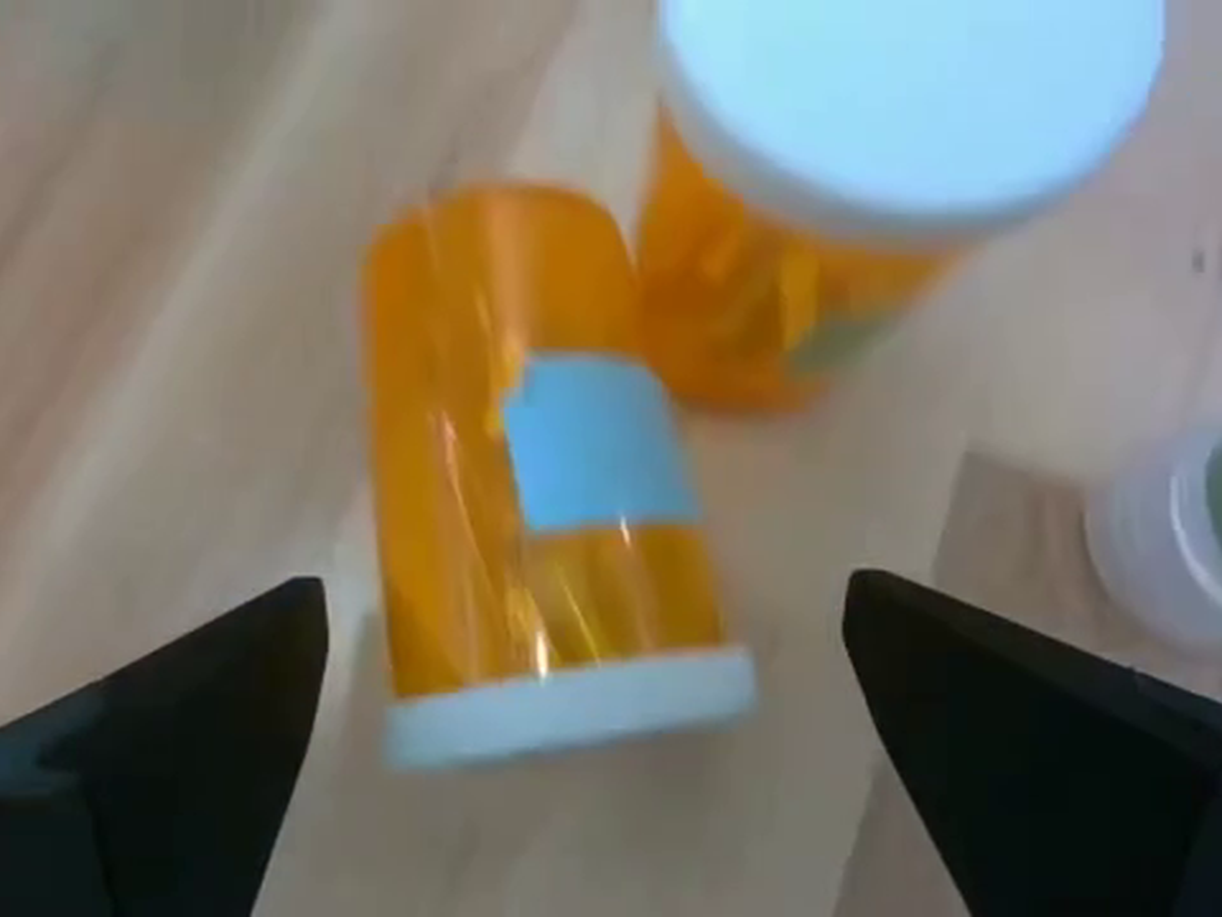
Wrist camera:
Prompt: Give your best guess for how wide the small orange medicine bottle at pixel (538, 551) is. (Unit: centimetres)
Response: ~3.7 centimetres

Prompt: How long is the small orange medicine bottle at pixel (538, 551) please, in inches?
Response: ~2.6 inches

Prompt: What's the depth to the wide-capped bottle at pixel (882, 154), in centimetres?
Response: ~7.0 centimetres

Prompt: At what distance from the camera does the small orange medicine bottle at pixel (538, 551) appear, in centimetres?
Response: ~8.7 centimetres

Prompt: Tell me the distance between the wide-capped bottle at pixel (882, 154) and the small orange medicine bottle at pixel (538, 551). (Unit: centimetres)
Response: ~4.9 centimetres

